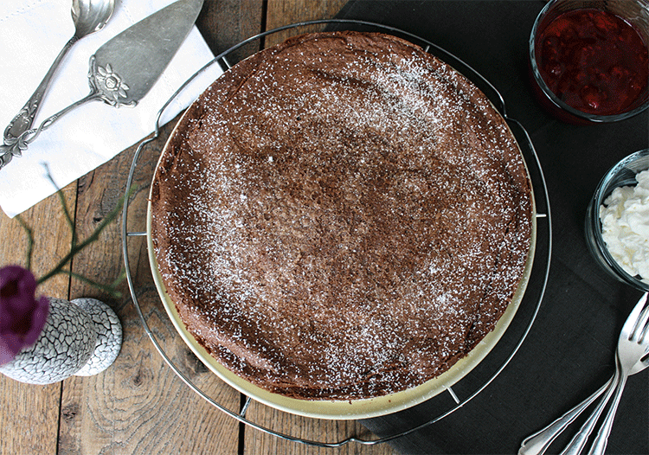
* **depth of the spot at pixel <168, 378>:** 39.5 centimetres.
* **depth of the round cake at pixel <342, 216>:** 35.3 centimetres.
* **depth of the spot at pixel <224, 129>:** 35.5 centimetres.
